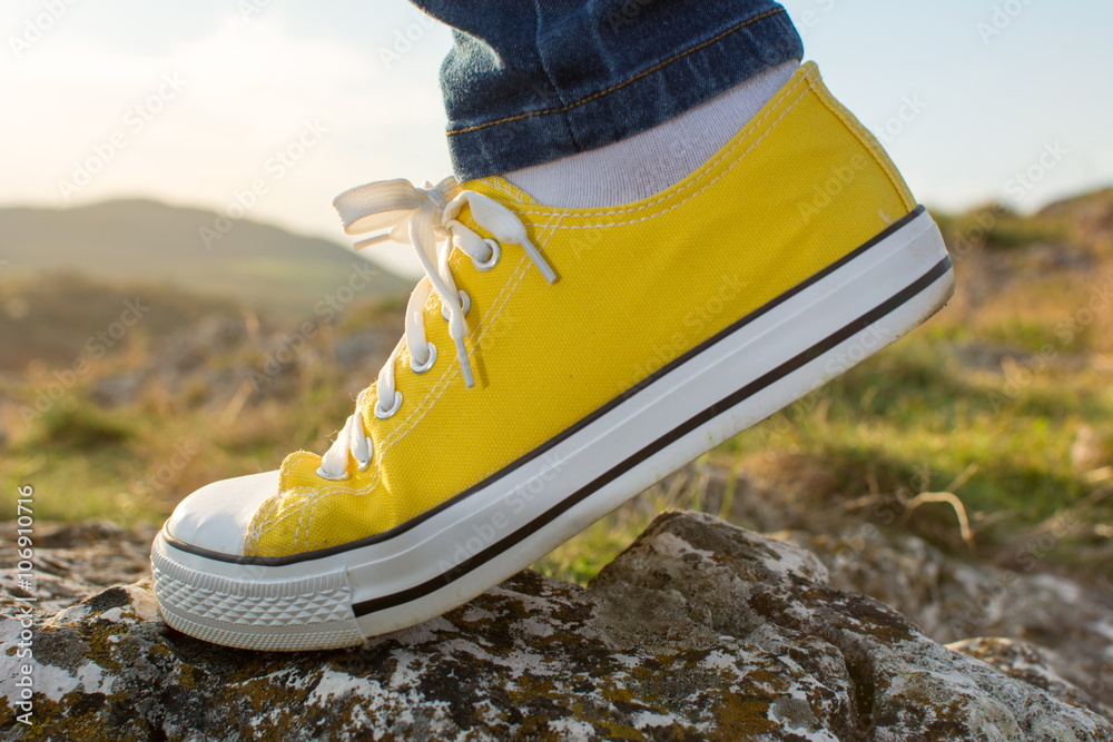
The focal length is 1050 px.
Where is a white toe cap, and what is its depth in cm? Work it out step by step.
Pixel: (222, 512)
Opposite edges: (175, 540), (277, 480)
Apparent size = √((277 − 175)² + (540 − 480)²) = 118 px
Actual size ≈ 3.7 cm
Distance from the camera = focal length × actual size / apparent size = 1050 × 3.7 / 118 = 32.9 cm
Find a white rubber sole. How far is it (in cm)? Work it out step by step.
Pixel: (563, 465)
Opposite edges: (202, 637), (953, 276)
Apparent size = √((953 − 202)² + (637 − 276)²) = 833 px
Actual size ≈ 24.8 cm
Distance from the camera = focal length × actual size / apparent size = 1050 × 24.8 / 833 = 31.3 cm
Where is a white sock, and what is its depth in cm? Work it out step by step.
Pixel: (650, 150)
Opposite edges: (539, 201), (799, 63)
Apparent size = √((799 − 539)² + (201 − 63)²) = 294 px
Actual size ≈ 8.8 cm
Distance from the camera = focal length × actual size / apparent size = 1050 × 8.8 / 294 = 31.4 cm
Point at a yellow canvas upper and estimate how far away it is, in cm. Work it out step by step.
Pixel: (601, 308)
Opposite edges: (245, 547), (868, 136)
Apparent size = √((868 − 245)² + (547 − 136)²) = 746 px
Actual size ≈ 22.6 cm
Distance from the camera = focal length × actual size / apparent size = 1050 × 22.6 / 746 = 31.8 cm
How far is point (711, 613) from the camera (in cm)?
32.6
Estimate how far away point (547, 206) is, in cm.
31.4
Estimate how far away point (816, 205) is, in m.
0.317
